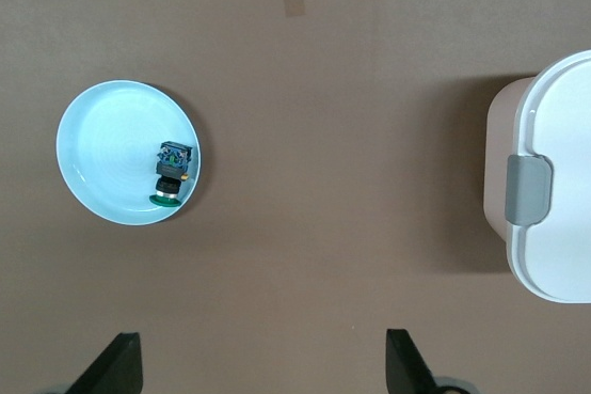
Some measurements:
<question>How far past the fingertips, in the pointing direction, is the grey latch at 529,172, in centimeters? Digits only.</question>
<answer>20</answer>
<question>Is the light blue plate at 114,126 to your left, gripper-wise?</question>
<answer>yes</answer>
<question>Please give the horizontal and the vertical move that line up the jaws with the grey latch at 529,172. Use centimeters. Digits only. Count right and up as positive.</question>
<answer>(22, 5)</answer>
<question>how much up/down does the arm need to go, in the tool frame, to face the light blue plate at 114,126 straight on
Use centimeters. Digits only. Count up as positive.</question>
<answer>10</answer>
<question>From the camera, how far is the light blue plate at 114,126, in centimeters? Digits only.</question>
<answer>53</answer>
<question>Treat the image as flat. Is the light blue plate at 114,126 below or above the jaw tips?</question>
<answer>above</answer>
